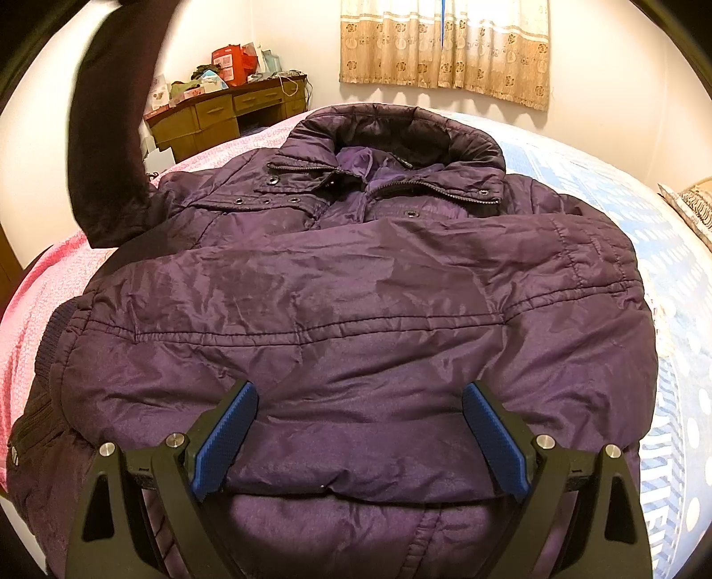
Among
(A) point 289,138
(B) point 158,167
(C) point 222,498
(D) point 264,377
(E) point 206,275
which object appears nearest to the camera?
(C) point 222,498

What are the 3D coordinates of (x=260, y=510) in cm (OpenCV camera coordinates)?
(-3.4, 7.2, 7.2)

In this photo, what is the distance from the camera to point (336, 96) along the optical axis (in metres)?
1.627

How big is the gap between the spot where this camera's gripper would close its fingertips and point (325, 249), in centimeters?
7.2

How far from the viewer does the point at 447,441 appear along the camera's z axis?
0.285 ft

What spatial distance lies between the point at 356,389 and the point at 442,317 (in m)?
0.049

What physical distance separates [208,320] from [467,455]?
13.1 cm

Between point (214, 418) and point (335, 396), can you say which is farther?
point (335, 396)

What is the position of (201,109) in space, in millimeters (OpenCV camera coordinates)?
(-805, -1009, 964)

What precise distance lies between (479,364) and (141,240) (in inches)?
10.28

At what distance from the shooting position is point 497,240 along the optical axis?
138 millimetres

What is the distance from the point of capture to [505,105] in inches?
47.63

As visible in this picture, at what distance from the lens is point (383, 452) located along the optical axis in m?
0.085

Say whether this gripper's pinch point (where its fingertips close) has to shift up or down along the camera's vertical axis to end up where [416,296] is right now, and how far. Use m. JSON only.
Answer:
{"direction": "up", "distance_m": 0.041}

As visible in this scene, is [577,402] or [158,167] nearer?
[577,402]

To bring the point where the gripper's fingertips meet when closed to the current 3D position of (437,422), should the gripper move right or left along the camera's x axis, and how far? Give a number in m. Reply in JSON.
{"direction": "right", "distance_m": 0.029}

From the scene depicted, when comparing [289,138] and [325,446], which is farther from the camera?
[289,138]

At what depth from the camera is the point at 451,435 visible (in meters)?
0.089

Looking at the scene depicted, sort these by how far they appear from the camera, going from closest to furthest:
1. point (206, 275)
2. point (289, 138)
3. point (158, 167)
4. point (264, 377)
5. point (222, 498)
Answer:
point (222, 498)
point (264, 377)
point (206, 275)
point (289, 138)
point (158, 167)

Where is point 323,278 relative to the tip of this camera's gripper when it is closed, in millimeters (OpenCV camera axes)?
(-18, -50, 7)

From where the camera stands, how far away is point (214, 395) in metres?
0.104

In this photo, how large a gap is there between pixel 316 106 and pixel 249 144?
6.167 feet

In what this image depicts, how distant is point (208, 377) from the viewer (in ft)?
0.360

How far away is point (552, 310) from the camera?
0.374 ft

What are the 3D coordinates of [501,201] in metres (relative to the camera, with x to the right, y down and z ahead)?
(0.117, -0.085, 0.189)

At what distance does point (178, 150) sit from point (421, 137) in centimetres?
157.8

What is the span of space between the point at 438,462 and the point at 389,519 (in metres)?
0.027
